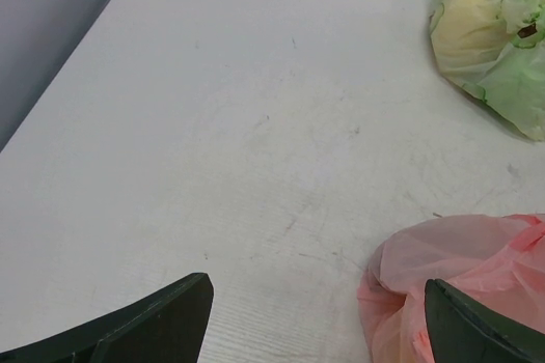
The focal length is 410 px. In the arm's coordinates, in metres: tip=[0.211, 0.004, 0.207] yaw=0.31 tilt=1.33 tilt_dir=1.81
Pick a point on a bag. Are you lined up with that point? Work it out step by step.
Bag: pixel (526, 48)
Where the gripper would land if lowered vertically: (259, 361)
Error right in the picture ≈ 0.253 m
Error up in the picture ≈ 0.334 m
Picture right, in the arm's axes = (cos(yaw), sin(yaw)) = (cos(0.31), sin(0.31)) = (0.952, 0.305)
Picture up, in the arm's axes = (-sin(yaw), cos(yaw)) = (-0.305, 0.952)
Move = error right × picture right + error up × picture up = 0.253 × (0.952, 0.305) + 0.334 × (-0.305, 0.952) = (0.139, 0.395) m
Goal = tip + move = (0.211, 0.004) + (0.139, 0.395) = (0.350, 0.399) m
Length of the move = √(0.139² + 0.395²) = 0.419 m
Lined up (within 0.02 m)? 0.419 ≥ 0.02, so no
